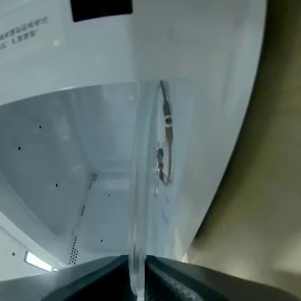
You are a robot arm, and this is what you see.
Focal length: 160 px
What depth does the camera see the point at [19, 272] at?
1.724m.

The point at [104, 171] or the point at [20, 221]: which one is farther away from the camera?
The point at [104, 171].

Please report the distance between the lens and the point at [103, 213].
0.321m.

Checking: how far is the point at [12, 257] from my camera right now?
1.726m.

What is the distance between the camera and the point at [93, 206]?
0.331m.

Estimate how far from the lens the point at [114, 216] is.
0.323m.

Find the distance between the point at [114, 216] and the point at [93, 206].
0.055m.

